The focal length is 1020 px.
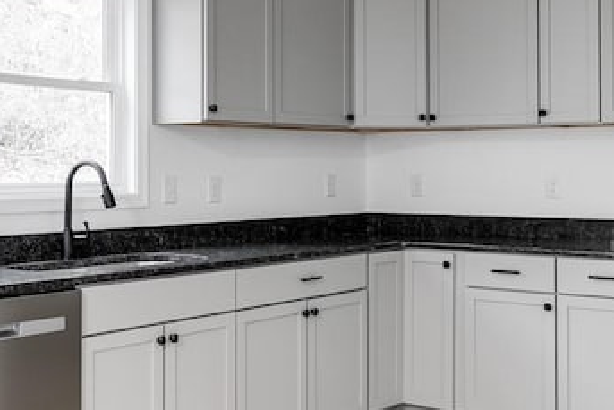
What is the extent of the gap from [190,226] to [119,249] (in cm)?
43

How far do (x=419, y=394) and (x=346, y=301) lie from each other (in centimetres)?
65

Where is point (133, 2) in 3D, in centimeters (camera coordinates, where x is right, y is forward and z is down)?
(-70, 413, -82)

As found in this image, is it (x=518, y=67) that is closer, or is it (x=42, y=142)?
(x=42, y=142)

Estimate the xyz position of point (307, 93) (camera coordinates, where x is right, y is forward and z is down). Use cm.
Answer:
(0, 460, -50)

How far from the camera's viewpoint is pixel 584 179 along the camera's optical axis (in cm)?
475

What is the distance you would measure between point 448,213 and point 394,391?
3.23ft

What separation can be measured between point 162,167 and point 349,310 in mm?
1007

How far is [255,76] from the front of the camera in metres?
4.31

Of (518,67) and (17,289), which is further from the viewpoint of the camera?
(518,67)

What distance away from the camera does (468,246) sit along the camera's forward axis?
4.52 metres

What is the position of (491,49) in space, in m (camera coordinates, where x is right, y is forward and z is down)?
(0.85, 4.68, -0.72)

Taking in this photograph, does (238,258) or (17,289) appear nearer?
(17,289)

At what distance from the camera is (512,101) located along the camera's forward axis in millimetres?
4634

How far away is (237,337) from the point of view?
3.85 meters

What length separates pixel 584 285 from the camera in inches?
166

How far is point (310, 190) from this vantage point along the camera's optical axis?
5113 mm

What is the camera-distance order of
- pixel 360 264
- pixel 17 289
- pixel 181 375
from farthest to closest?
pixel 360 264 → pixel 181 375 → pixel 17 289

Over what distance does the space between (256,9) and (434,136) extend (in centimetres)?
136

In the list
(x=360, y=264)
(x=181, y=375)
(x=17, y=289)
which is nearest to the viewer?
(x=17, y=289)

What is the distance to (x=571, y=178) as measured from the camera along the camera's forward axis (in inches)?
189

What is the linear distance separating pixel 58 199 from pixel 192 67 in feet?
2.46

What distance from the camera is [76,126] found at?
400 cm
